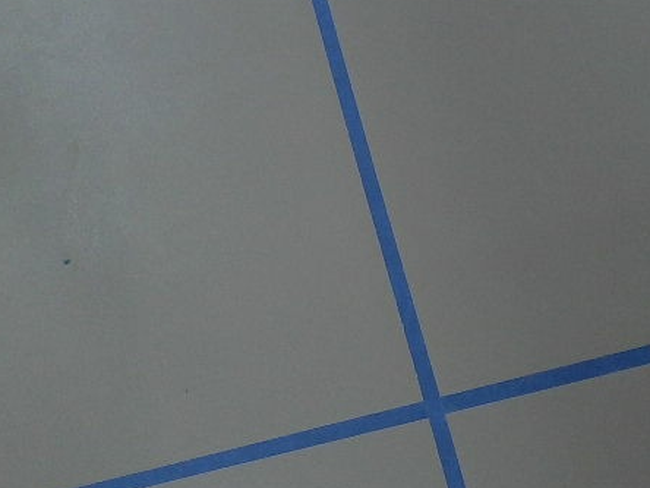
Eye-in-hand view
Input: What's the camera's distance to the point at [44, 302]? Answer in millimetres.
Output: about 469 mm
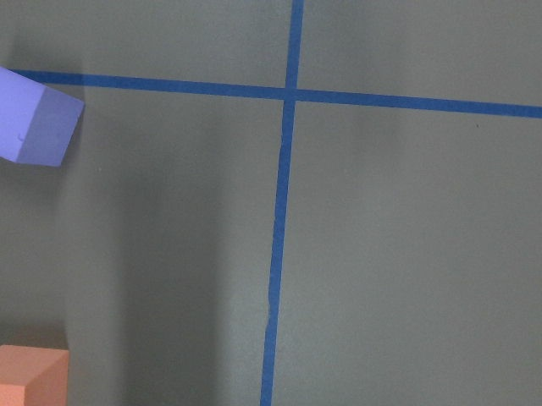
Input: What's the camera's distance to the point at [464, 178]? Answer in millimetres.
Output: about 336 mm
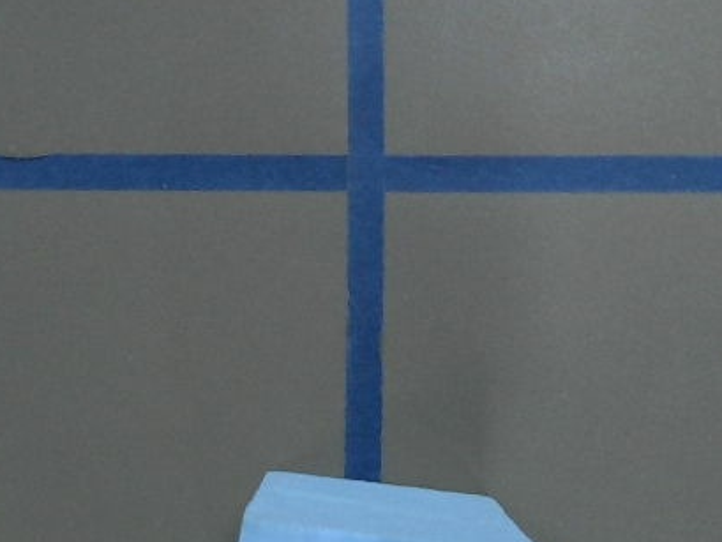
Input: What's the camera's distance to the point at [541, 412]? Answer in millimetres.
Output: about 218 mm
